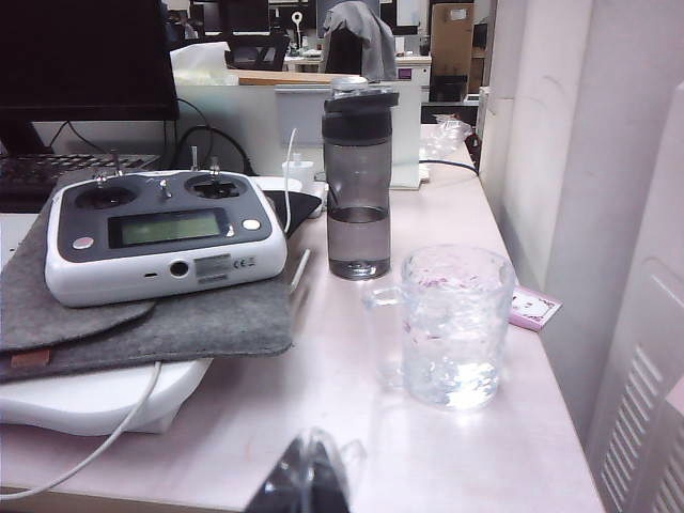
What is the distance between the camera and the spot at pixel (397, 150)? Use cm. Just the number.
81.9
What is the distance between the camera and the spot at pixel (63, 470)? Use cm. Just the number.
30.9
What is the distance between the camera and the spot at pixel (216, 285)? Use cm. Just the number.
36.9
